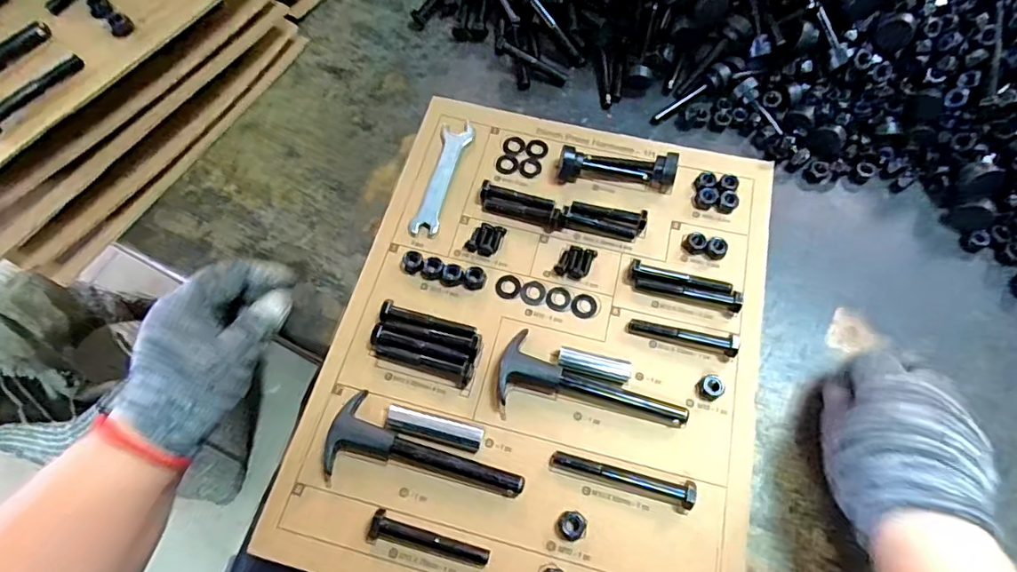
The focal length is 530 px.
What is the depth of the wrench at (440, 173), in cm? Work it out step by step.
Edges: (467, 122), (428, 236)
True span across the view ≈ 10.1 cm
Apparent span = √((467 - 428)² + (236 - 122)²) = 120 px
Depth = focal length · true span / apparent span = 530 · 10.1 / 120 = 44.6 cm
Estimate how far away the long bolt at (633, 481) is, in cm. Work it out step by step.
Edges: (553, 453), (696, 500)
True span across the view ≈ 9.8 cm
Apparent span = √((696 - 553)² + (500 - 453)²) = 151 px
Depth = focal length · true span / apparent span = 530 · 9.8 / 151 = 34.4 cm
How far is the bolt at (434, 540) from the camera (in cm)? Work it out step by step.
Edges: (370, 523), (490, 551)
True span across the view ≈ 7.6 cm
Apparent span = √((490 - 370)² + (551 - 523)²) = 123 px
Depth = focal length · true span / apparent span = 530 · 7.6 / 123 = 32.7 cm
